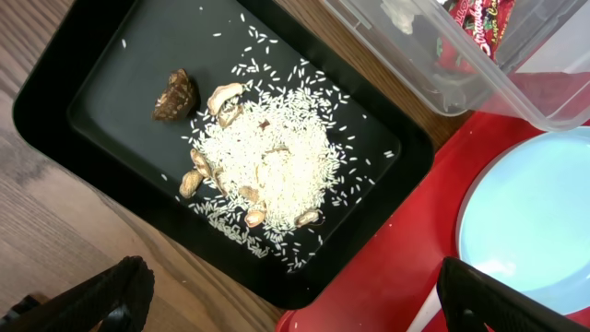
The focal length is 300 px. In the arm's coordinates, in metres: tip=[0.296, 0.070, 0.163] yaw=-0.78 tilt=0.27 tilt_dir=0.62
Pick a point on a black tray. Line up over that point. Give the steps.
Black tray: pixel (93, 87)
Where the gripper would land: (285, 169)
Gap right in the picture ≈ -0.158 m
Gap up in the picture ≈ 0.069 m
Picture right, in the arm's axes = (cos(yaw), sin(yaw)) = (cos(-0.78), sin(-0.78)) = (0.711, -0.703)
Picture up, in the arm's axes = (-sin(yaw), cos(yaw)) = (0.703, 0.711)
Move = gap right · picture right + gap up · picture up = -0.158 · (0.711, -0.703) + 0.069 · (0.703, 0.711) = (-0.064, 0.160) m
Goal = tip + move = (0.296, 0.070) + (-0.064, 0.160) = (0.232, 0.230) m
Distance to move = √((-0.064)² + 0.160²) = 0.172 m
Already lined up (within 0.02 m)? 0.172 ≥ 0.02, so no
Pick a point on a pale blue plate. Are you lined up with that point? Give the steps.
Pale blue plate: pixel (523, 236)
Where the gripper would land: (285, 169)
Gap right in the picture ≈ 0.232 m
Gap up in the picture ≈ -0.068 m
Picture right, in the arm's axes = (cos(yaw), sin(yaw)) = (cos(-0.78), sin(-0.78)) = (0.711, -0.703)
Picture up, in the arm's axes = (-sin(yaw), cos(yaw)) = (0.703, 0.711)
Move = gap right · picture right + gap up · picture up = 0.232 · (0.711, -0.703) + (-0.068) · (0.703, 0.711) = (0.117, -0.211) m
Goal = tip + move = (0.296, 0.070) + (0.117, -0.211) = (0.413, -0.141) m
Distance to move = √(0.117² + (-0.211)²) = 0.241 m
Lined up (within 0.02 m)? 0.241 ≥ 0.02, so no
